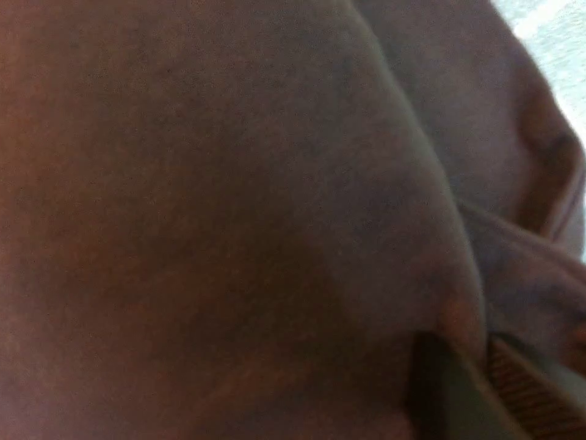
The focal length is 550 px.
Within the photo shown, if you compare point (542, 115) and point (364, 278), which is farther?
point (542, 115)

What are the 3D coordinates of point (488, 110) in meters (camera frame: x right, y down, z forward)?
(0.050, -0.028, 0.145)

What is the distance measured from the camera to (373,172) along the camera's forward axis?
4.63 inches

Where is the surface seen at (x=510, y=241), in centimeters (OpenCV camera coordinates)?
(5.3, 0.5, 13.9)

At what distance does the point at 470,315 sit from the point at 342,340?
0.086ft

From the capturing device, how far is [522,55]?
0.148m

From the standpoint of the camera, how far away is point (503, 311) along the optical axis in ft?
0.456

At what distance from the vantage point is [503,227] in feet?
0.454

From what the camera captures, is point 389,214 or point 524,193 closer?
point 389,214

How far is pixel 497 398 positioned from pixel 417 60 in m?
0.087

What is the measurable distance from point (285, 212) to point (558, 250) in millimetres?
70

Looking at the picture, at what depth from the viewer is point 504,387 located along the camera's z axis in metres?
0.096

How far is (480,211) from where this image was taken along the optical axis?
13.8 centimetres

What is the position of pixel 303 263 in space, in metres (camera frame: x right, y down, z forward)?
(0.002, 0.009, 0.116)

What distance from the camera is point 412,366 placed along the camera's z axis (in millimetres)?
105

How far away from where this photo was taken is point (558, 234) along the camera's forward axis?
0.142 m

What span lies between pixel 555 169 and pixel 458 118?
0.028 meters

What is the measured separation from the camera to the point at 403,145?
12.0 centimetres

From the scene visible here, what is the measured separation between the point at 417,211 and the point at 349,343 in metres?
0.031

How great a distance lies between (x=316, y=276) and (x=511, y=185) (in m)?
0.061

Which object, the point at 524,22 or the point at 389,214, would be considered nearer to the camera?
the point at 389,214
